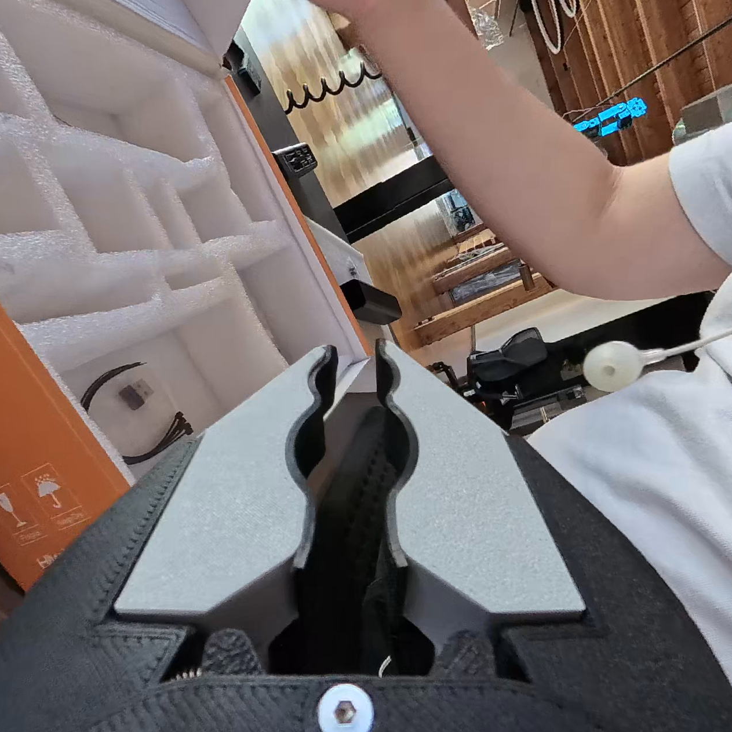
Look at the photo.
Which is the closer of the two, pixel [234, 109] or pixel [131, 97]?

pixel [131, 97]

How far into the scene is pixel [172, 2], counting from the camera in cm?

38.6 centimeters

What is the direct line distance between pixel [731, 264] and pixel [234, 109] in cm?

45.1 centimeters

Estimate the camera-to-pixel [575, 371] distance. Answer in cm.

448.1 centimeters

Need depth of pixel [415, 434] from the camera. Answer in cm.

9.6 centimeters

